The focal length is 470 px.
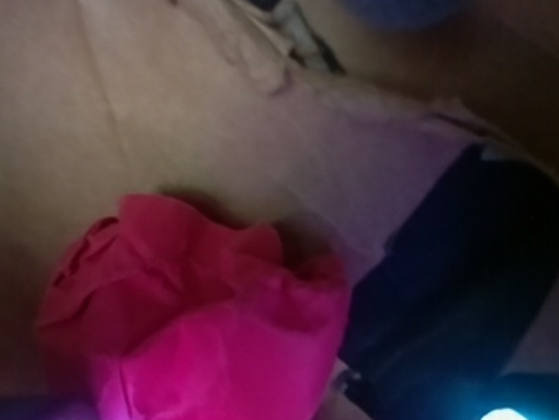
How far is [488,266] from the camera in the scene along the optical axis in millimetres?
75

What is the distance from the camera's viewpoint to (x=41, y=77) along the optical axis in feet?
0.248

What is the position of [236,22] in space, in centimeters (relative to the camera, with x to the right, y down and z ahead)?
(-0.6, -2.7, 6.9)

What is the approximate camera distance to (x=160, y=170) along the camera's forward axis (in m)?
0.080

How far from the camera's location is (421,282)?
0.078m

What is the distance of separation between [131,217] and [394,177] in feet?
0.141

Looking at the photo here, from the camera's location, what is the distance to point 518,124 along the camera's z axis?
0.070 m

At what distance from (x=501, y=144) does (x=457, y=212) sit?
0.012 metres

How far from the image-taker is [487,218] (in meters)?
0.074

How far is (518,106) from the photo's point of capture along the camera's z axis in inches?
2.73

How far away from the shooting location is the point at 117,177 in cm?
8.2

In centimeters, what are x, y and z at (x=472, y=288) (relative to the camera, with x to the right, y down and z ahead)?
(3.2, 1.3, 7.6)

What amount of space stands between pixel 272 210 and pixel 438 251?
28 mm

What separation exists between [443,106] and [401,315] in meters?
0.035

